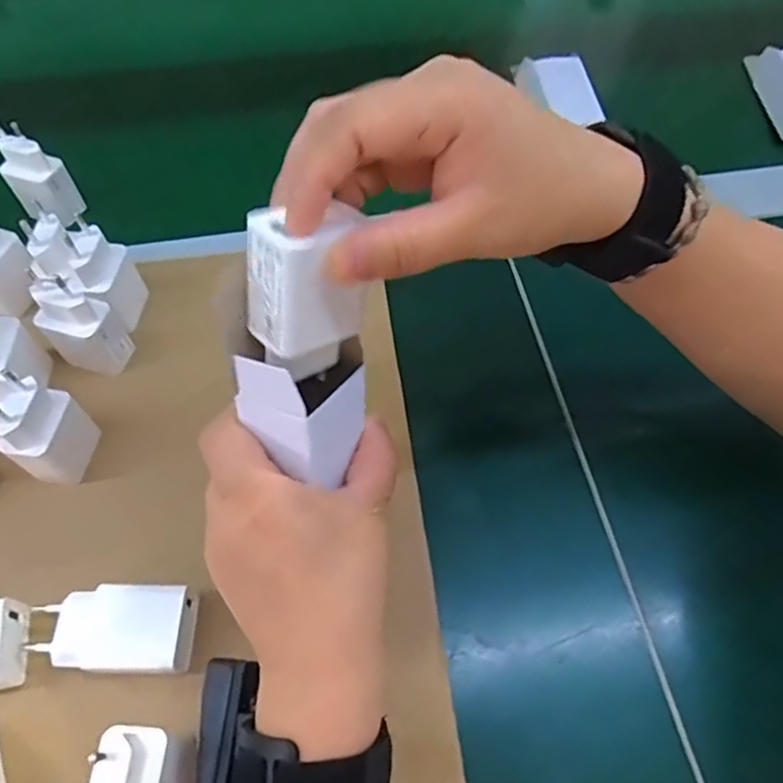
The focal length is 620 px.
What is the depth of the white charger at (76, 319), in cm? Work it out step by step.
Opposite edges: (30, 291), (135, 347)
Actual size: about 7.1 cm
Size in the image = sqrt((135 - 30)^2 + (347 - 291)^2) = 119 px
Depth = focal length * actual size / size in the image = 620 * 7.1 / 119 = 37.0 cm
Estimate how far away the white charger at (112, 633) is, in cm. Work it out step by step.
Opposite edges: (27, 646), (193, 646)
Actual size: about 8.2 cm
Size in the image = 193 - 27 = 166 px
Depth = focal length * actual size / size in the image = 620 * 8.2 / 166 = 30.6 cm
